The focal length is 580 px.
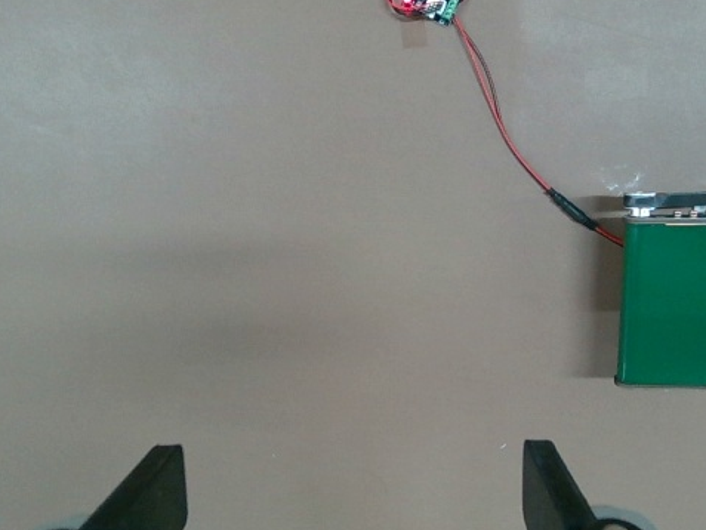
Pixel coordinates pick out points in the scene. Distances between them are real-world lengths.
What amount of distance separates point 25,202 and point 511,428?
0.566 meters

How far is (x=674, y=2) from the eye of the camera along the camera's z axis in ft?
1.642

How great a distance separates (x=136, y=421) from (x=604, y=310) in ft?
1.703

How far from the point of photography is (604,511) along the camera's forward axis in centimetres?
61.4

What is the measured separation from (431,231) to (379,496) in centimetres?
30.2

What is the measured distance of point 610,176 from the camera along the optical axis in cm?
54.1

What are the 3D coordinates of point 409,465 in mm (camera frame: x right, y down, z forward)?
(62, 218, 632)

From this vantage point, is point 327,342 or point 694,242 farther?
point 327,342

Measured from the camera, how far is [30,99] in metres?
0.597

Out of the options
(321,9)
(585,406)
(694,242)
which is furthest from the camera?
(585,406)

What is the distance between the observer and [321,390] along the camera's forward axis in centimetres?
62.5

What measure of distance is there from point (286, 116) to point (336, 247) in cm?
14.1

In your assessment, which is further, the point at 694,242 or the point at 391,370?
the point at 391,370

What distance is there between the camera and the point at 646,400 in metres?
0.584

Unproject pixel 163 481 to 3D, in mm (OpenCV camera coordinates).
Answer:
(-45, 52, 142)

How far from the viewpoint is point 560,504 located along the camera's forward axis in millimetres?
117

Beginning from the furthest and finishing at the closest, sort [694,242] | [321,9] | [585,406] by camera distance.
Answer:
[585,406] > [321,9] > [694,242]

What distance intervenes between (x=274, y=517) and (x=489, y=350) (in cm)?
31.0

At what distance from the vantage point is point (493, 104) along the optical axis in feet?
1.776

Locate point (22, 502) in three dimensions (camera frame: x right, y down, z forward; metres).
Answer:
(-0.380, 0.274, 0.700)

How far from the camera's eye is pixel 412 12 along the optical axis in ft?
1.734

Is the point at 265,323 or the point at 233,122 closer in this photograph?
the point at 233,122

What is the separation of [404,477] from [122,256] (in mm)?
385
